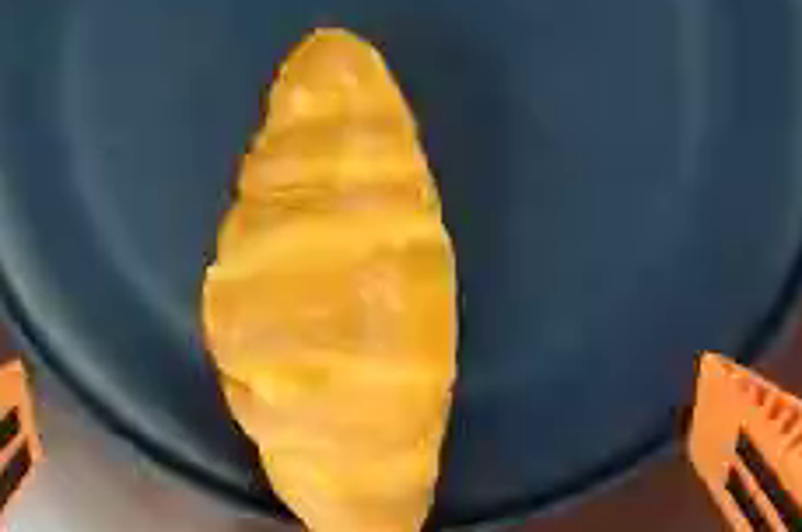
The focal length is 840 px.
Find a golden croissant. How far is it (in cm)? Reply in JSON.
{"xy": [334, 271], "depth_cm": 20.2}
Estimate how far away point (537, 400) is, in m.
0.241
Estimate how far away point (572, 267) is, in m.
0.237
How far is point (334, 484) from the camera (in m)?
0.208
